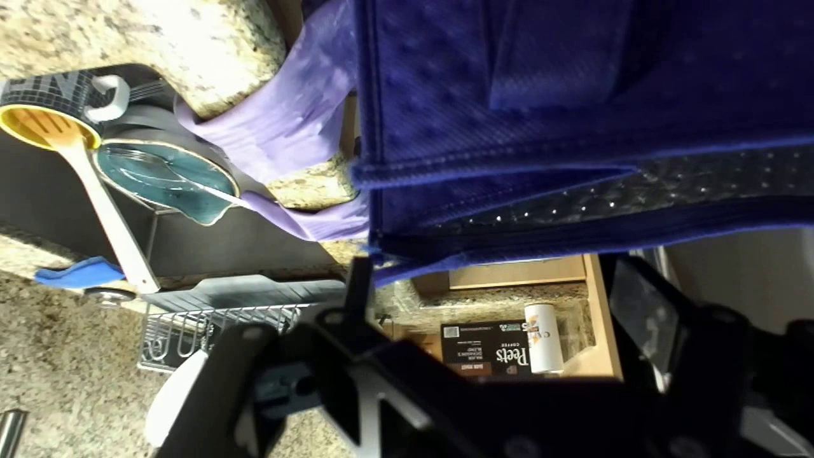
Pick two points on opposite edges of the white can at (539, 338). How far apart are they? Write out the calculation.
Actual size ≈ 6.9 cm
Edges: (528, 340), (559, 336)
Size in pixels = √((559 − 528)² + (340 − 336)²) = 31 px
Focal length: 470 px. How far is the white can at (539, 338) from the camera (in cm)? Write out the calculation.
Distance = focal length × actual size ÷ size in pixels = 470 × 6.9 ÷ 31 = 104.6 cm
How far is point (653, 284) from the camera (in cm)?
13.7
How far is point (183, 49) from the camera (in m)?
0.315
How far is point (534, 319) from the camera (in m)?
1.073
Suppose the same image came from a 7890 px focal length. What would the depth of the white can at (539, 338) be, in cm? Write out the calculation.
Distance = focal length × actual size ÷ size in pixels = 7890 × 6.9 ÷ 31 = 1756.2 cm
